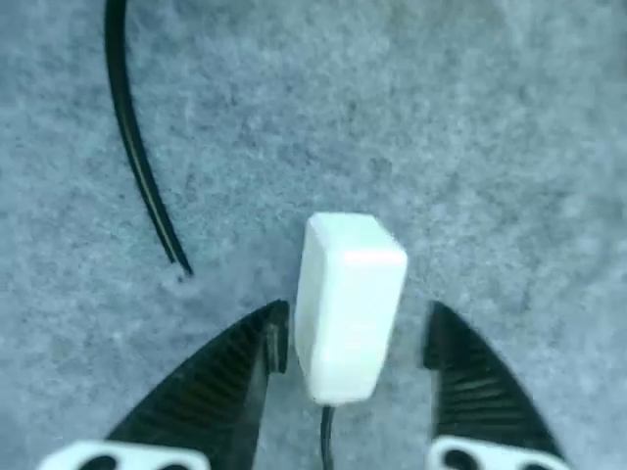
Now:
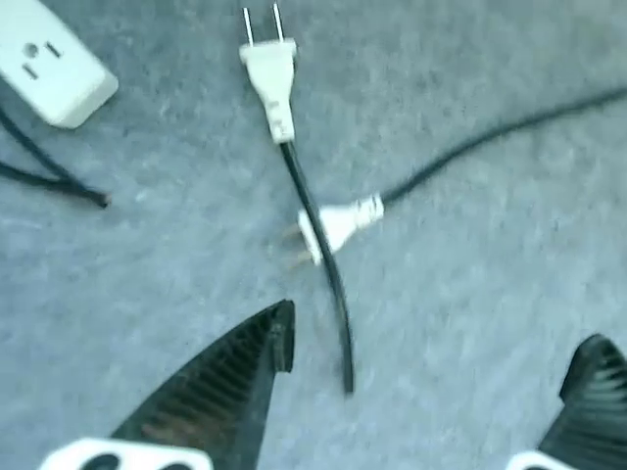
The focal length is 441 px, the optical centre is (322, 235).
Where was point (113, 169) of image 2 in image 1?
out of view
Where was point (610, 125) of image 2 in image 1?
out of view
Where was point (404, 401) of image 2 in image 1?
out of view
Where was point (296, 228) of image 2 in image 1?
out of view
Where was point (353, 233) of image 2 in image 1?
out of view
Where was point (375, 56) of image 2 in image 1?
out of view
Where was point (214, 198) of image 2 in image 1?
out of view
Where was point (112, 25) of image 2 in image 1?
out of view
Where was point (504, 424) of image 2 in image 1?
out of view
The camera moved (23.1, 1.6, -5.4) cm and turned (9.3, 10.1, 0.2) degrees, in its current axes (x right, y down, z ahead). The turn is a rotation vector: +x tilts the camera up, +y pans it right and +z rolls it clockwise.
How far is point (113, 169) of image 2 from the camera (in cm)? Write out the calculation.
In image 1: out of view, so can't triangulate
Depth by eye ≈ 19.5 cm
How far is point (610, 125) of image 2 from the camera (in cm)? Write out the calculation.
In image 1: out of view, so can't triangulate
Depth by eye ≈ 21.9 cm
